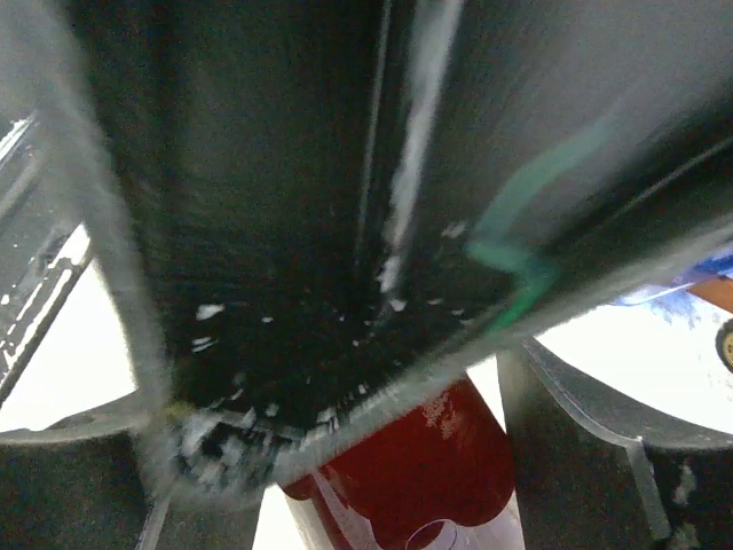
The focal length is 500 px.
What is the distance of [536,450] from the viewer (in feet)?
0.295

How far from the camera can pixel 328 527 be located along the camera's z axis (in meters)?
0.100

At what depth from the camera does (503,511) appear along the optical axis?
9.8 cm

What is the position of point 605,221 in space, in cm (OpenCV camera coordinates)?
(2.2, -0.5, 4.3)

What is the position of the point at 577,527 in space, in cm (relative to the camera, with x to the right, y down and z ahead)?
(2.9, 3.5, 6.7)

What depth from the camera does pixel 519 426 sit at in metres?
0.102

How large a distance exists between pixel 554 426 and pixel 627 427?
1.3cm

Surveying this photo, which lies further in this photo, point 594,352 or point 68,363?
point 594,352

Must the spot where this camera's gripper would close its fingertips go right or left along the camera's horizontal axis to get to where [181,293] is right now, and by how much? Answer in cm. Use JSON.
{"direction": "left", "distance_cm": 2.5}

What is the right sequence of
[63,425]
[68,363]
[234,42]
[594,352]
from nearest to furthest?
1. [234,42]
2. [63,425]
3. [68,363]
4. [594,352]

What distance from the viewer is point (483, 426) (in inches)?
3.94

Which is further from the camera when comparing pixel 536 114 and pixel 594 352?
pixel 594 352

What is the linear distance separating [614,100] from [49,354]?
29.5 cm

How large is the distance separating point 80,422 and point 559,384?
3.20 inches

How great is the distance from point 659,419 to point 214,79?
0.247 feet

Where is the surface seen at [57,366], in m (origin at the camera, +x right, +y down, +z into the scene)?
(-0.155, 0.046, 0.264)

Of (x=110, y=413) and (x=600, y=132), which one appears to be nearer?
(x=600, y=132)

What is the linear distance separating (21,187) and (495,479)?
0.304 metres

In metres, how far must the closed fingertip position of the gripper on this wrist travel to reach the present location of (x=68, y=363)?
0.199

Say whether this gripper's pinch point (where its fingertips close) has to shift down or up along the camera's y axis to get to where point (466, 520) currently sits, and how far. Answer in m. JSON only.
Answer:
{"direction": "down", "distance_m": 0.031}

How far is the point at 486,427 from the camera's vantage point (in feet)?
0.329

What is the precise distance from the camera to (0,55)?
12.49 inches

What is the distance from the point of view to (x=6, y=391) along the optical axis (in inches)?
10.04

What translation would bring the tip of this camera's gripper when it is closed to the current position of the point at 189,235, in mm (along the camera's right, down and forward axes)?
(-23, -21, -106)

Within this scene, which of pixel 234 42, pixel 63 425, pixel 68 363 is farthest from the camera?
pixel 68 363

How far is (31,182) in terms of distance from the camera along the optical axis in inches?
11.57
